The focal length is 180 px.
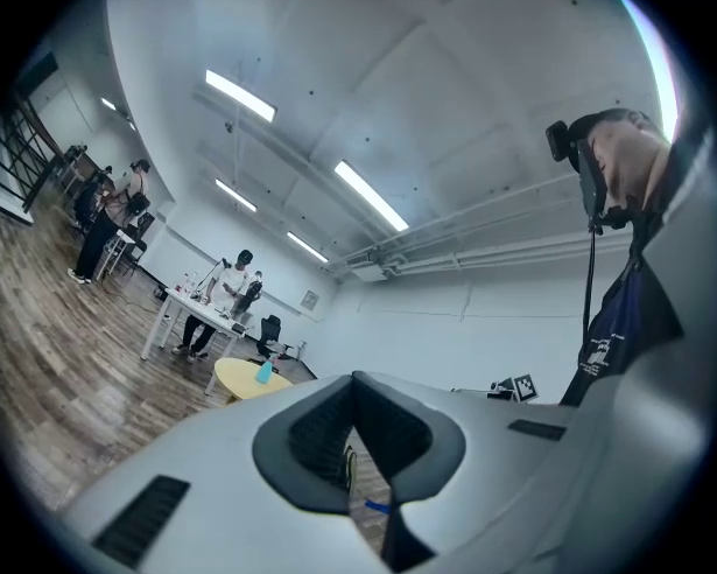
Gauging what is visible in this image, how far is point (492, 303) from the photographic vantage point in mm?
2347

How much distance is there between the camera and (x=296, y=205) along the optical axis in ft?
14.32

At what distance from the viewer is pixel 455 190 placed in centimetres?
260.1

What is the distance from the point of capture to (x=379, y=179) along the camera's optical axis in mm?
2986

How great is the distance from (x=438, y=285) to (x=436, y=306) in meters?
0.47

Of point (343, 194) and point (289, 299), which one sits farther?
point (289, 299)

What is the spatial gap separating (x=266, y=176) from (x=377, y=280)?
416.1 cm

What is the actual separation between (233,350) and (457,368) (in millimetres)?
4381

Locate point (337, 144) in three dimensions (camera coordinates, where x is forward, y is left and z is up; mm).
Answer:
(2586, 361, 2539)

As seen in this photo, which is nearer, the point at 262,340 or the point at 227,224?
the point at 262,340

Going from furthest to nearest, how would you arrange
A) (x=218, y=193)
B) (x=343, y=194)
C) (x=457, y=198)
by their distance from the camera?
(x=218, y=193)
(x=343, y=194)
(x=457, y=198)

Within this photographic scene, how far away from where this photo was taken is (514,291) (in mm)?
2139

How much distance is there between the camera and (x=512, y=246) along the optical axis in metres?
1.83

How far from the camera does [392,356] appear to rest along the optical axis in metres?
3.30

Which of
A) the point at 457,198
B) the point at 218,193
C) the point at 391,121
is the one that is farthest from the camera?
the point at 218,193

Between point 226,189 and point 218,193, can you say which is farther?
point 218,193

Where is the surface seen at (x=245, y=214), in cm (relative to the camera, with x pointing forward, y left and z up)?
(510.1, 385.3, 248.6)

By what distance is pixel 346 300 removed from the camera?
5894 millimetres

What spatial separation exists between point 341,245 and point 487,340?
444.9 cm

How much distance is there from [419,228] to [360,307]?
2.97 meters

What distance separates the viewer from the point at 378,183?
3085 mm

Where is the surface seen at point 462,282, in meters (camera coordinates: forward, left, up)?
(2.964, -1.900, 0.069)

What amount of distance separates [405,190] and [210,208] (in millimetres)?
5974
